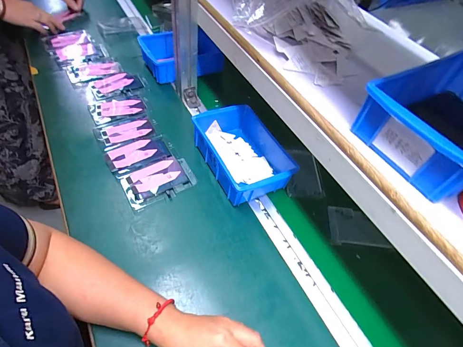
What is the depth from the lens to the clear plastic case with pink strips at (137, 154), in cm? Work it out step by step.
Edges: (108, 166), (164, 142)
Physical size parallel to the image plane: about 12.2 cm
Apparent size = sqrt((164 - 108)^2 + (166 - 142)^2) = 61 px
Focal length: about 290 px
Depth = focal length * physical size / apparent size = 290 * 12.2 / 61 = 58.0 cm
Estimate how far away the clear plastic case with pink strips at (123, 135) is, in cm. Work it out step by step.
Edges: (97, 140), (150, 121)
Physical size parallel to the image plane: about 12.0 cm
Apparent size = sqrt((150 - 97)^2 + (140 - 121)^2) = 56 px
Depth = focal length * physical size / apparent size = 290 * 12.0 / 56 = 62.1 cm
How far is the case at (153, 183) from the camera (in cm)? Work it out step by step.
Edges: (126, 197), (191, 169)
Physical size parallel to the image plane: about 13.3 cm
Apparent size = sqrt((191 - 126)^2 + (197 - 169)^2) = 71 px
Depth = focal length * physical size / apparent size = 290 * 13.3 / 71 = 54.3 cm
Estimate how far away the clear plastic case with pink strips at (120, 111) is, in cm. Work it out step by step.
Edges: (91, 116), (142, 101)
Physical size parallel to the image plane: about 12.2 cm
Apparent size = sqrt((142 - 91)^2 + (116 - 101)^2) = 53 px
Depth = focal length * physical size / apparent size = 290 * 12.2 / 53 = 66.8 cm
